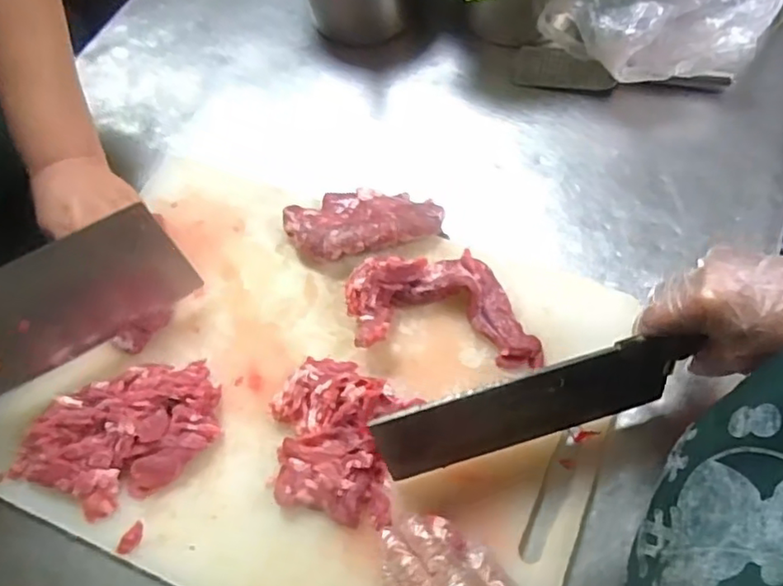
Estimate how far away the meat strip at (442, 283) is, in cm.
48.4
